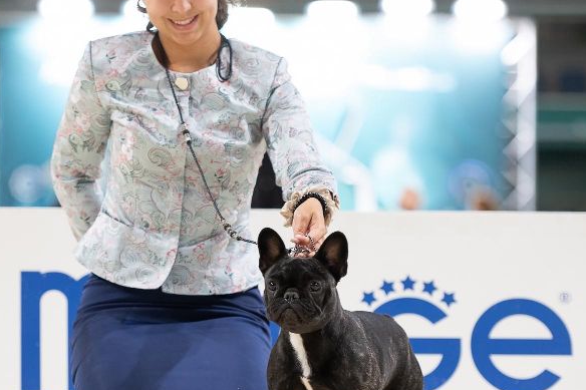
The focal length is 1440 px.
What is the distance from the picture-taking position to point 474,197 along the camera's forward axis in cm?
1221

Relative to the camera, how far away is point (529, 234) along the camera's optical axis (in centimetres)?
532

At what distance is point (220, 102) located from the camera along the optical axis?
3981 mm

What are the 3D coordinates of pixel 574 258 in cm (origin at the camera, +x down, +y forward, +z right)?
(23, 531, 102)

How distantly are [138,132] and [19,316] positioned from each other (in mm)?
1523

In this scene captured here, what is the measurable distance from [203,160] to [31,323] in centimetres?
153

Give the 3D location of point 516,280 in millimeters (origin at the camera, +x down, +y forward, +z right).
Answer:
(310, 5290, 810)

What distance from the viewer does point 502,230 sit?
5.33 metres

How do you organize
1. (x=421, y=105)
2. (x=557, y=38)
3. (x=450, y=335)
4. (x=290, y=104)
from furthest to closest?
(x=557, y=38) > (x=421, y=105) > (x=450, y=335) > (x=290, y=104)

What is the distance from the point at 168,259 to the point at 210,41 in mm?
620

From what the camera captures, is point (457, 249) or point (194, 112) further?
point (457, 249)

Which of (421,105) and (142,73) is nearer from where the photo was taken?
(142,73)

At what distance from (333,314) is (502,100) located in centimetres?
942

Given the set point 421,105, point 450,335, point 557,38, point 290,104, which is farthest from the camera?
point 557,38

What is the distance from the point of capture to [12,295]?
5.24 meters

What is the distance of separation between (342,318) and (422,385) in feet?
1.67

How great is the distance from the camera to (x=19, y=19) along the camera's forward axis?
12.5 metres

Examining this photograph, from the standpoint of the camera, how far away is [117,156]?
404cm

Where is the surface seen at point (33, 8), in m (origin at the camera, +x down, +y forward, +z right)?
(-2.24, 17.22, -3.11)

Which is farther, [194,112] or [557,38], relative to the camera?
[557,38]

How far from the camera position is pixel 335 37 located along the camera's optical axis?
41.5ft

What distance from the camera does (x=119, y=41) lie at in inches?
160

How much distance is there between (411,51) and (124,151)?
899cm
